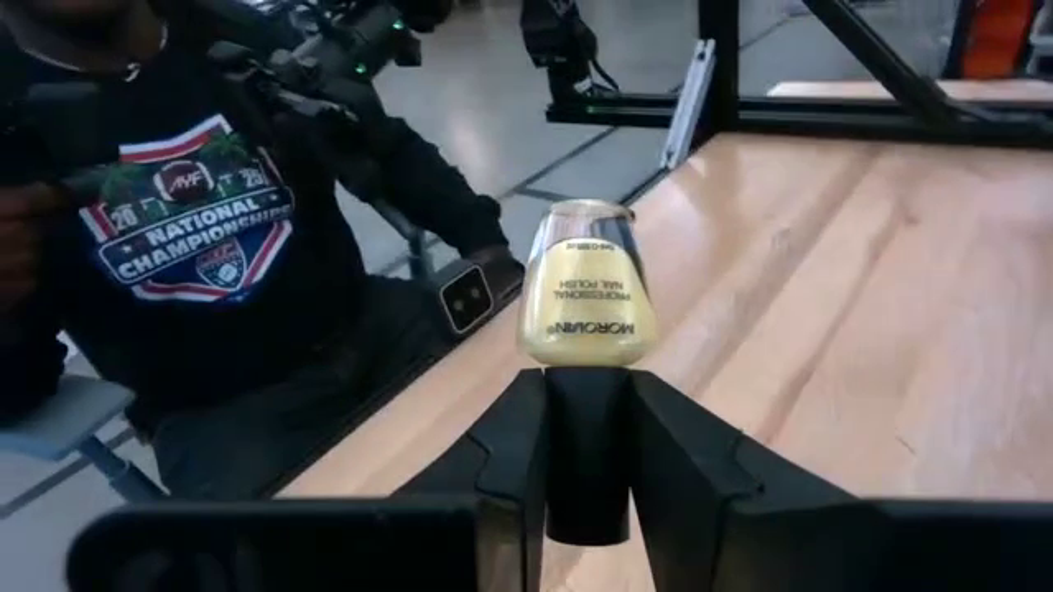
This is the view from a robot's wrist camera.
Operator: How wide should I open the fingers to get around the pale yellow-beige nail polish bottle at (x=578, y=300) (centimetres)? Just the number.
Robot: 2.3
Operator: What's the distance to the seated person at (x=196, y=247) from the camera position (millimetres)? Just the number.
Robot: 469
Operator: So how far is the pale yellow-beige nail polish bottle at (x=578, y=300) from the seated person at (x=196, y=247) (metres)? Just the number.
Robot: 0.482
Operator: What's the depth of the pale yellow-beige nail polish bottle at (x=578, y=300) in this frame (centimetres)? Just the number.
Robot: 9.8
